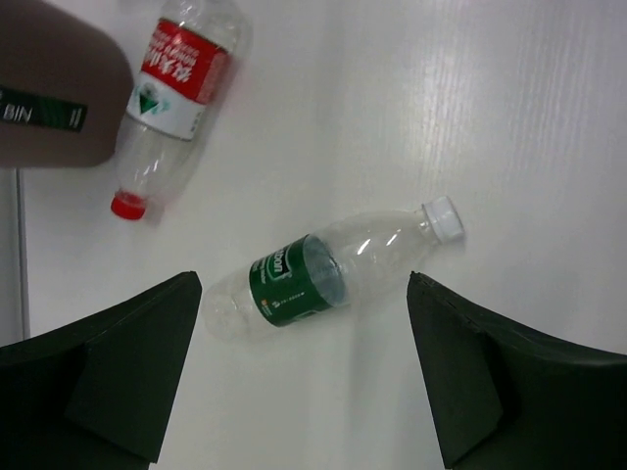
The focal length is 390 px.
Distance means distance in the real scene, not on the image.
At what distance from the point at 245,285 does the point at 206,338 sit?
0.272 ft

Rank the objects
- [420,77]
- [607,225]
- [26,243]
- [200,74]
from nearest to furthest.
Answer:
1. [607,225]
2. [420,77]
3. [200,74]
4. [26,243]

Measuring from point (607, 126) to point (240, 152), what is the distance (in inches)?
11.57

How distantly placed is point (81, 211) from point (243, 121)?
24.9 centimetres

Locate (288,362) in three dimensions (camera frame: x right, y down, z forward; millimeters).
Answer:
(-28, 124, 372)

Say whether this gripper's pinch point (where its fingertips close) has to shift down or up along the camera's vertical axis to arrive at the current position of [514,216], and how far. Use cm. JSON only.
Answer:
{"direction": "up", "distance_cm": 3.2}

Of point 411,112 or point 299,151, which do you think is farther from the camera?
point 299,151

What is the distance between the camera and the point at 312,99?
0.337m

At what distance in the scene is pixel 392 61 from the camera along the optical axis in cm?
30.8

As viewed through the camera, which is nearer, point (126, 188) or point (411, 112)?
point (411, 112)

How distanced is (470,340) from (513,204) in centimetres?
23.1

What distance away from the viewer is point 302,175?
1.140ft

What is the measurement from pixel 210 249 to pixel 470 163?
0.258 m

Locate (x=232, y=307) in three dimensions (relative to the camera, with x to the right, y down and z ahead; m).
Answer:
(-0.086, 0.074, 0.389)

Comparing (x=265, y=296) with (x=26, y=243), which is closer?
(x=265, y=296)

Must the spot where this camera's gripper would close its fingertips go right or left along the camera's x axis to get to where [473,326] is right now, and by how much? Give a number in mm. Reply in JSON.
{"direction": "right", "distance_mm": 44}

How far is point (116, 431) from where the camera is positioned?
91mm

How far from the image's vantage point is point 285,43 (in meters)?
0.341

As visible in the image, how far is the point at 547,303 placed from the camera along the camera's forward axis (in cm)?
28.3

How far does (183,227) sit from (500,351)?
14.74 inches

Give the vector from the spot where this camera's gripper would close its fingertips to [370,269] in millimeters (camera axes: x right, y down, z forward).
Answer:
(53, 11, 183)

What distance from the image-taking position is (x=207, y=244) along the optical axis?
0.395m

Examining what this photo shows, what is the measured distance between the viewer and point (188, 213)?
400mm

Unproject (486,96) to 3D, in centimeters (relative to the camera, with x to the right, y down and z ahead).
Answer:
(12.7, -10.4, 28.5)

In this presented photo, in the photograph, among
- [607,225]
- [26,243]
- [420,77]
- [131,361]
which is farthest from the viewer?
[26,243]

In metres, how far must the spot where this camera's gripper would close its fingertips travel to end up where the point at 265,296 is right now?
0.160

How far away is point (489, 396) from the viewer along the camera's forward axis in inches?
3.15
